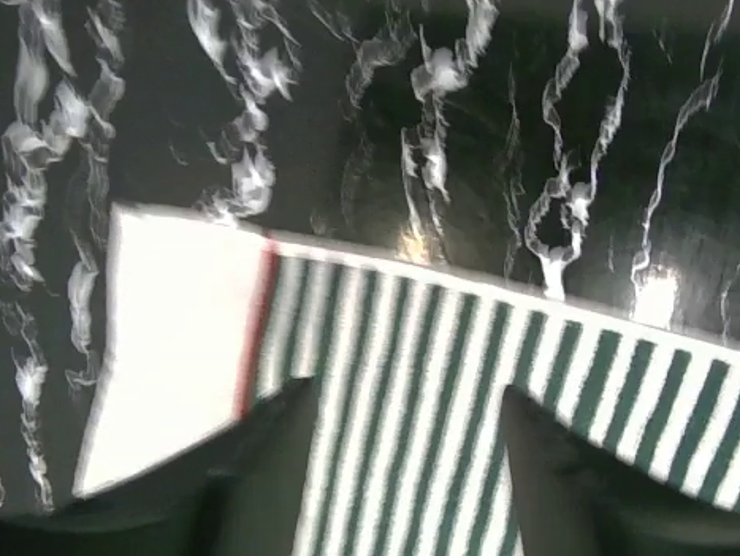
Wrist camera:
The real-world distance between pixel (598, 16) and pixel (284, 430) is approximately 22.2 cm.
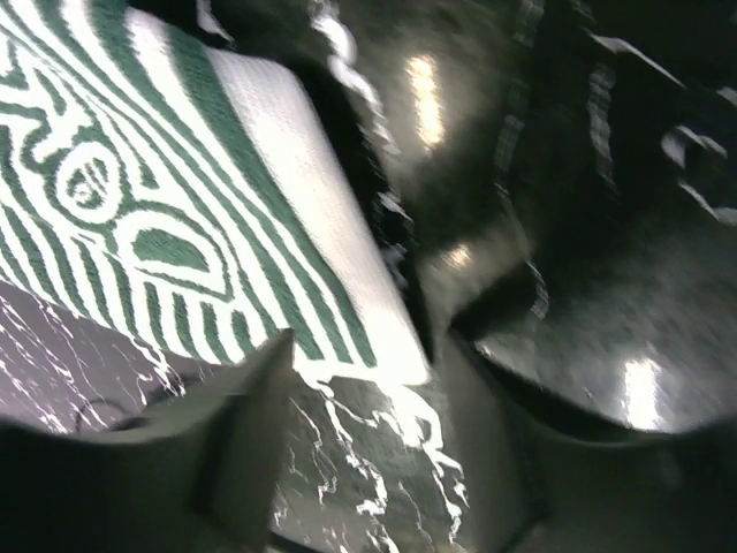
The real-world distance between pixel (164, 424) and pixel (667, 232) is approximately 11.2 cm.
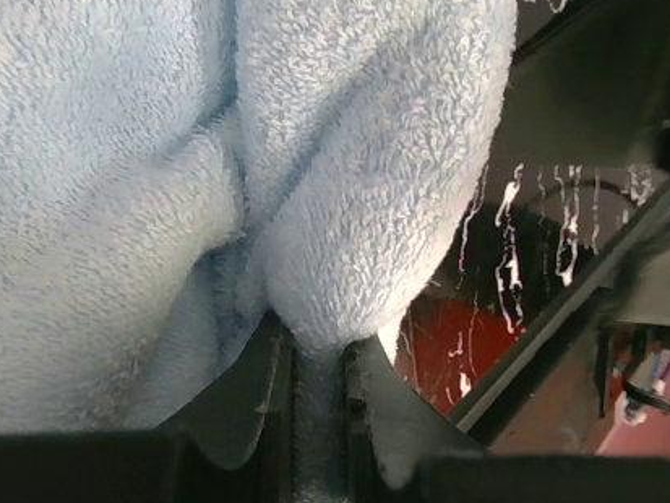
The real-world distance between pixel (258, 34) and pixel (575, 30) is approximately 9.4 cm.
